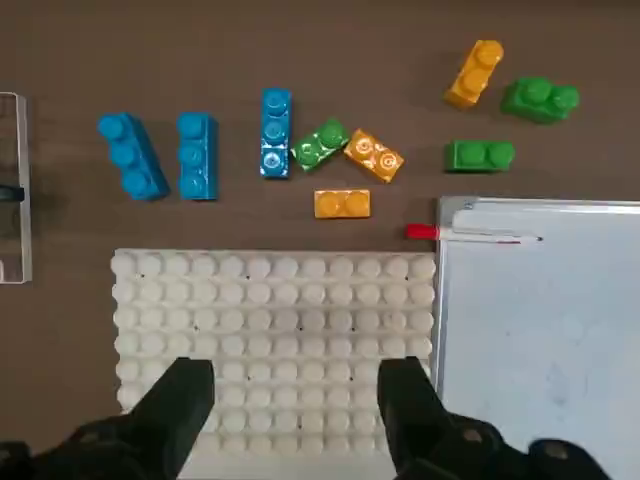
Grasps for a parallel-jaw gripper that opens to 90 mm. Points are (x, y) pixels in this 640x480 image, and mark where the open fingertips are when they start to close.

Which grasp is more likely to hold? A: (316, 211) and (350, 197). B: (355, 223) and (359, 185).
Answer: B

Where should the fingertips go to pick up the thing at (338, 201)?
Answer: [[341, 182], [341, 225]]

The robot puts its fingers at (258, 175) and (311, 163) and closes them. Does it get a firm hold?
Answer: No

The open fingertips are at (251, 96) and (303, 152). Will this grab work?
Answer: No

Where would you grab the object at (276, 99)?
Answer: [[258, 137], [296, 137]]

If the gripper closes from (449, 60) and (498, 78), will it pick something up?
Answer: Yes

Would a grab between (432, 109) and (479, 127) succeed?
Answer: No

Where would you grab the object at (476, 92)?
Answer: [[451, 66], [490, 87]]

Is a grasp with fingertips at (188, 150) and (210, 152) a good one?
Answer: No

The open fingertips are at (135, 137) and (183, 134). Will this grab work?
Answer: No

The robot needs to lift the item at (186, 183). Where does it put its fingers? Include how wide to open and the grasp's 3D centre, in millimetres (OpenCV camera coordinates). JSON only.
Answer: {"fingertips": [[176, 158], [222, 158]], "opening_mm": 53, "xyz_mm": [-142, -99, 446]}

